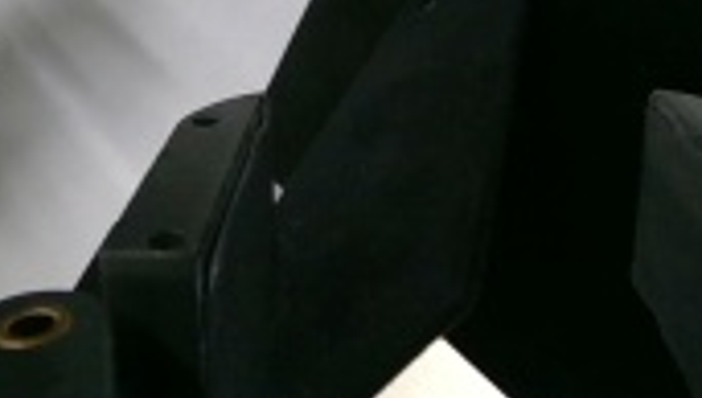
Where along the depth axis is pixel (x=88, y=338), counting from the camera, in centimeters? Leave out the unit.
6.8
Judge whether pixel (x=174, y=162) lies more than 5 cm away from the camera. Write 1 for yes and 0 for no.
1
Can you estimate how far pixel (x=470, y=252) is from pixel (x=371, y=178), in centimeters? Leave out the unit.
4.2
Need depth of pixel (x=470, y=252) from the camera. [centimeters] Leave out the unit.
12.0
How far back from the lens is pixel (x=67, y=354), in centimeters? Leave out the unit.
6.7
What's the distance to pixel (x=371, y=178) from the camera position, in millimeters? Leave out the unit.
159
